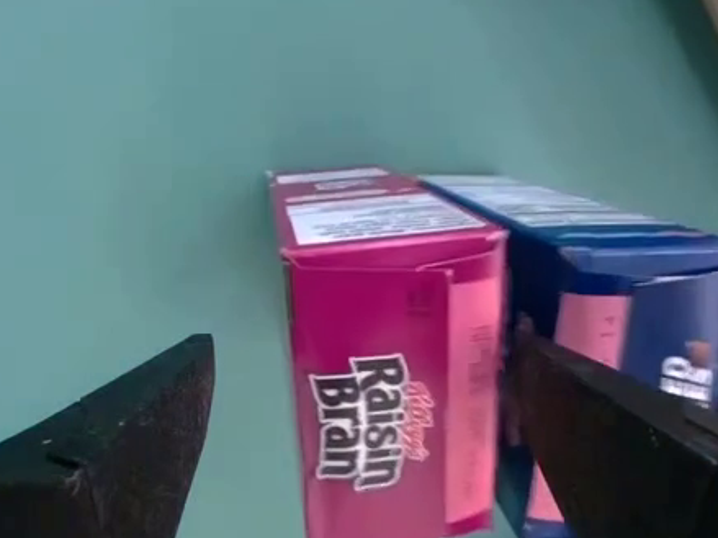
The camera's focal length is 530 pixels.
Next: the spot at (79, 8) or the pink box at (388, 349), which is closer to the camera?

pink box at (388, 349)

Measure the spot at (264, 236) to the pink box at (388, 349), straight line. Measure in cm. Just the number.

12.5

i need the depth for the spot at (236, 363)
Measure in cm. Just the number.

24.3

How far are the spot at (79, 8) and the spot at (236, 363) from each other (cm)? Just the number.

15.7

